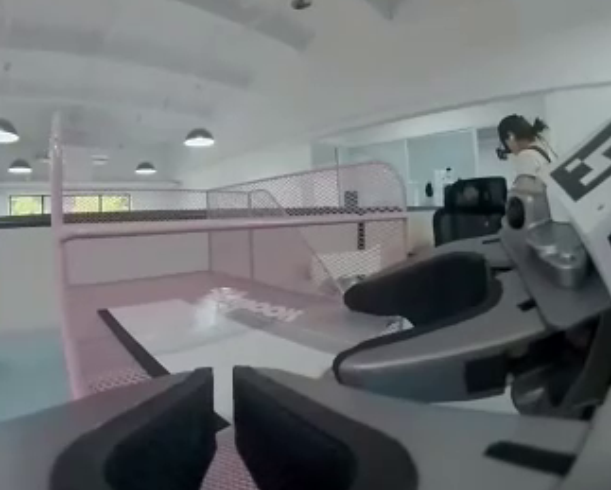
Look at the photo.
camera to pixel column 375, row 114 longer than camera to pixel column 349, row 409?
=> Yes.
camera to pixel column 233, row 59 longer than camera to pixel column 21, row 29?
=> Yes.
camera to pixel column 218, row 46 longer than camera to pixel column 133, row 40?
=> Yes.
So how far away from us is pixel column 441, row 78 in this picture?
=> About 2.97 m.
how far away is pixel column 133, row 40 from pixel column 441, row 78
=> About 3.84 m.
Measure how far pixel column 375, row 114 and pixel column 218, row 46 are from each other.
=> About 2.32 m.
